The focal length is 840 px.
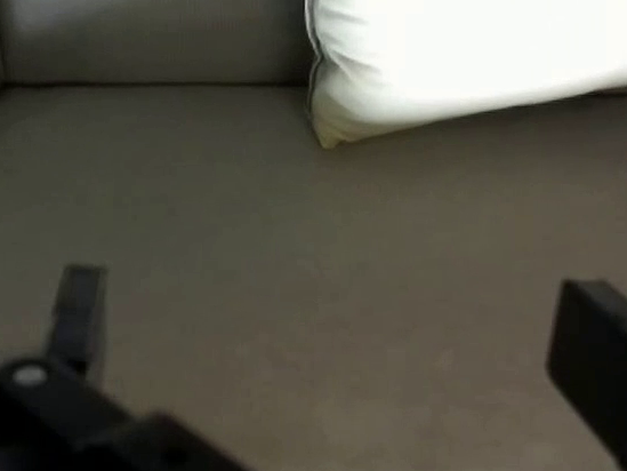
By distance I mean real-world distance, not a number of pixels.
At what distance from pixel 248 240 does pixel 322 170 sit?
9.1cm

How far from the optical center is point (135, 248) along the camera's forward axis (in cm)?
58.0

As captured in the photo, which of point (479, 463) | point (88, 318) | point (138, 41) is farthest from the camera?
point (138, 41)

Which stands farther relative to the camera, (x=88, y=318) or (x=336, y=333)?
(x=336, y=333)

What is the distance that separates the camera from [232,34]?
2.233 ft

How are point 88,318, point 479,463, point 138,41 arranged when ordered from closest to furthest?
point 88,318
point 479,463
point 138,41

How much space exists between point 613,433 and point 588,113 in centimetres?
62.5

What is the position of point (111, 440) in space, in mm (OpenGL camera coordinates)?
(-22, -23, -91)

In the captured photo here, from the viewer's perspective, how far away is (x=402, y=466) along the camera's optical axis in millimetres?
519

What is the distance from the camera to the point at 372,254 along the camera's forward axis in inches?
23.69

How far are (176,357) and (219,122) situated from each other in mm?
221

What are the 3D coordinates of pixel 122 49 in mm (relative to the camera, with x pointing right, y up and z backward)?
(-157, 154, -676)

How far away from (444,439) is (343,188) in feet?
0.662

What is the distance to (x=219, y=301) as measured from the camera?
0.565 meters

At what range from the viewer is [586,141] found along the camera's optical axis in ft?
2.333

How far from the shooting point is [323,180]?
25.42 inches

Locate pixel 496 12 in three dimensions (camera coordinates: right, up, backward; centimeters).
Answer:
(11.6, 14.6, -57.9)

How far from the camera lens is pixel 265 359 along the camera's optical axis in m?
0.549

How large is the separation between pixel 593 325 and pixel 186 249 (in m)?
0.449

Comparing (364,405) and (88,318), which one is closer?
(88,318)

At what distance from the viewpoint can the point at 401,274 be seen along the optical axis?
0.593 m

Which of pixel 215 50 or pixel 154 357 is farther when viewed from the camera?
pixel 215 50

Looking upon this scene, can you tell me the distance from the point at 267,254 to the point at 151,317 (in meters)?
0.096
